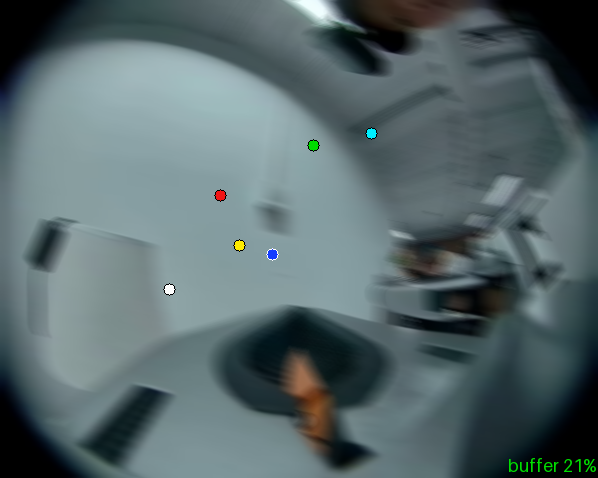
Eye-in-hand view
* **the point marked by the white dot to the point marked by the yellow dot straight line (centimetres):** 22
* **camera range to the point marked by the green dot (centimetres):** 73
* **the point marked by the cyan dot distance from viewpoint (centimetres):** 119
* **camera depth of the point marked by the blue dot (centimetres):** 46
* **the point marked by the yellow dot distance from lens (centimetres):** 40
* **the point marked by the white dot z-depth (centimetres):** 26
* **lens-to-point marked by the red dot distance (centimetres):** 38
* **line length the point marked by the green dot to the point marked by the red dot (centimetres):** 63
